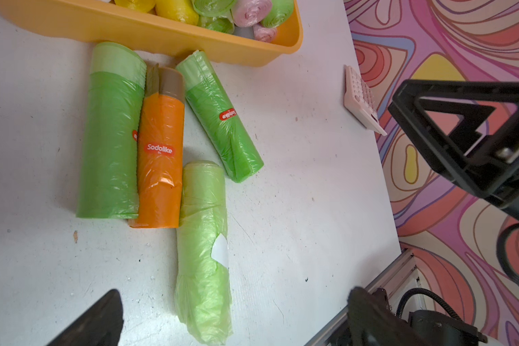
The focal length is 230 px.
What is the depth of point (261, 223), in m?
0.319
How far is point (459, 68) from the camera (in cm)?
50.0
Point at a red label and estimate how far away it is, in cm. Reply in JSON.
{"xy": [153, 148], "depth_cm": 20.8}
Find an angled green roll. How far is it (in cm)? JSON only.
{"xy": [117, 78], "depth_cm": 20.1}
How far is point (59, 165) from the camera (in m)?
0.197
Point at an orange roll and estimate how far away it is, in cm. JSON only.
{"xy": [162, 112], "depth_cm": 21.5}
